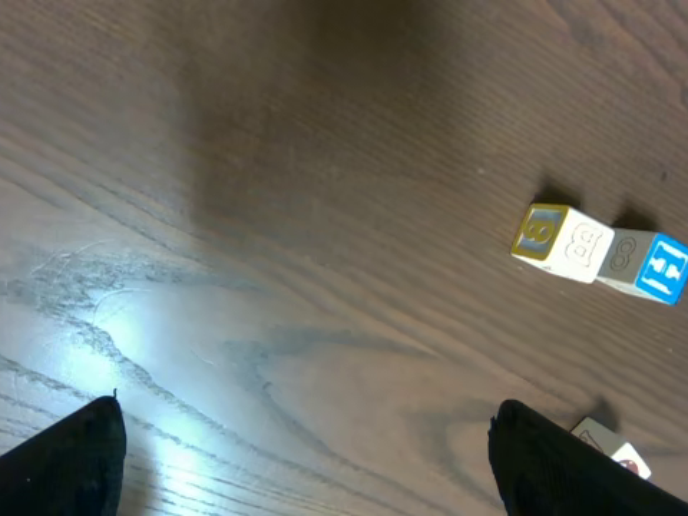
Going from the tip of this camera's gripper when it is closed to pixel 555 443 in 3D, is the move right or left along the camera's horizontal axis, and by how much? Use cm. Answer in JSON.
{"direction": "right", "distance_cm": 4.2}

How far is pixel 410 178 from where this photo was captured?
23.5 cm

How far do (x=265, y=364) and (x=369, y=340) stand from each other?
5.4 cm

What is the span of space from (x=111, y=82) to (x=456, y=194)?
0.170 m

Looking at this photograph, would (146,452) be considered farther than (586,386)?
No

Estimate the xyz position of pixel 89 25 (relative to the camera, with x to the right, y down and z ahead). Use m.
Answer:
(-0.106, -0.097, 0.184)

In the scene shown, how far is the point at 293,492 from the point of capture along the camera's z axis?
0.798 ft

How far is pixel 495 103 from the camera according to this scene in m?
0.242

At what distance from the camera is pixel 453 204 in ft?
0.800

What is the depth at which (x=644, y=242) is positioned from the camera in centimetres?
24.7

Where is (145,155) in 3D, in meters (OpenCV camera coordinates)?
(-0.087, -0.045, 0.198)

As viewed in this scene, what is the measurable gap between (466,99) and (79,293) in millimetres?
206

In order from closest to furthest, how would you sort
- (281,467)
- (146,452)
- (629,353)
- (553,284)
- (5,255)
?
(5,255), (146,452), (281,467), (553,284), (629,353)

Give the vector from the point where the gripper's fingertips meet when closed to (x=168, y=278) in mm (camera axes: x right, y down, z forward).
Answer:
(-73, -24, 114)

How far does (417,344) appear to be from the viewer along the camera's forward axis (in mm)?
251

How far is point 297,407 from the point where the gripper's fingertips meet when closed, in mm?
149

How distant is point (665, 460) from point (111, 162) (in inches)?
14.73

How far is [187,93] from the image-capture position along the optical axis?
0.199m

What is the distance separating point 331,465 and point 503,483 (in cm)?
17.4

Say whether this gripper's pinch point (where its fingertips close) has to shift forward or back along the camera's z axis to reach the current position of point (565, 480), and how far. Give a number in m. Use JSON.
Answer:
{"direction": "back", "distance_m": 0.023}

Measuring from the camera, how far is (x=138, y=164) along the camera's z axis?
0.648ft

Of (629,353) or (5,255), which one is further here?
(629,353)

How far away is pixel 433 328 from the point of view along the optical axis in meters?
0.252

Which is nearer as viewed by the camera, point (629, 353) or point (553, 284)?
point (553, 284)

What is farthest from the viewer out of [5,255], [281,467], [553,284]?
[553,284]

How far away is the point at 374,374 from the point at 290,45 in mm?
167

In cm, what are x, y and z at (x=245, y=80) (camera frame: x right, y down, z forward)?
(-4.4, -7.9, 20.6)
